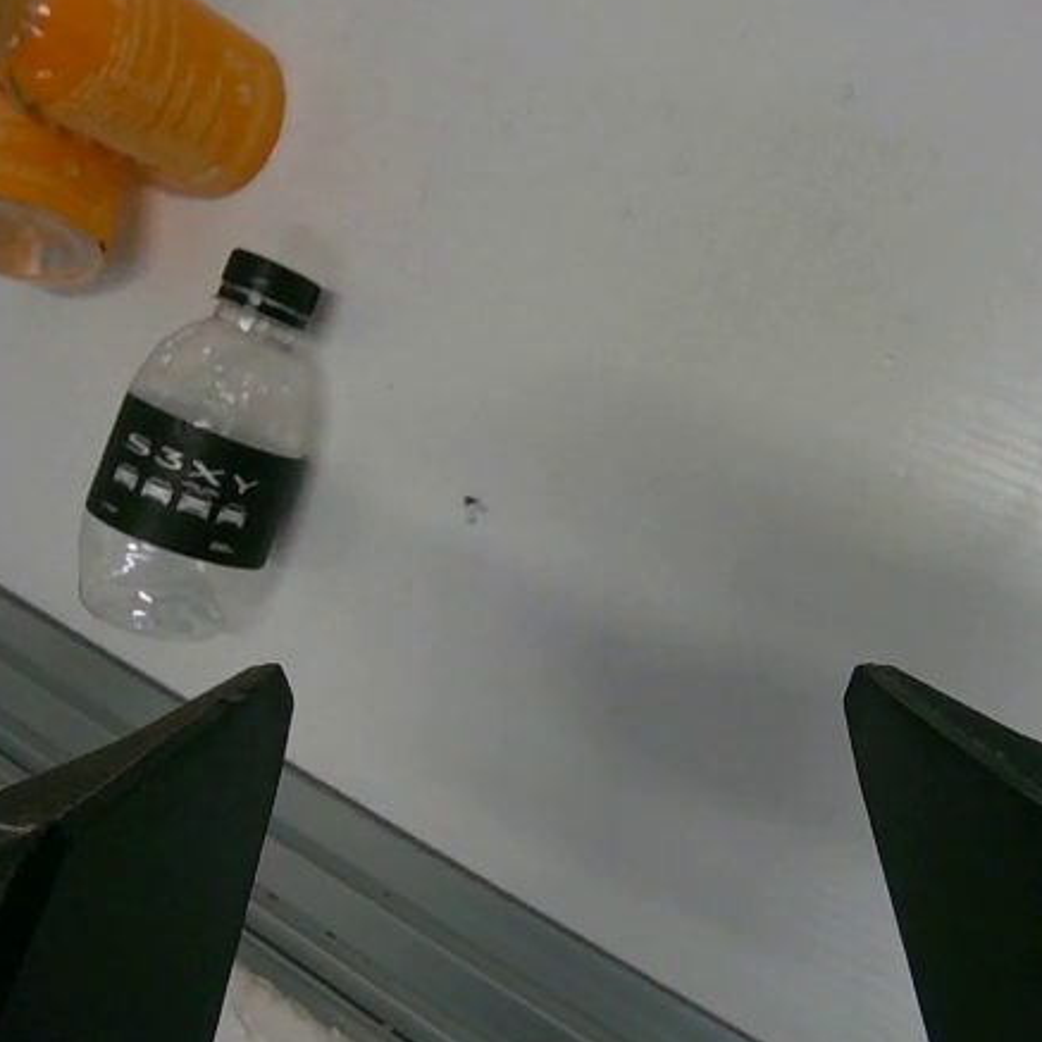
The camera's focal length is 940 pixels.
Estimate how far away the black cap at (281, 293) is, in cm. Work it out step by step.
Physical span: about 3.1 cm
Edge pixels: (226, 271), (316, 307)
Span in pixels = sqrt((316 - 226)^2 + (307 - 271)^2) = 97 px
Depth = focal length * physical span / span in pixels = 940 * 3.1 / 97 = 30.0 cm
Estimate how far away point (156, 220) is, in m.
0.377
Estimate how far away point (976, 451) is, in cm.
25.0
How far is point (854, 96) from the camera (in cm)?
26.5
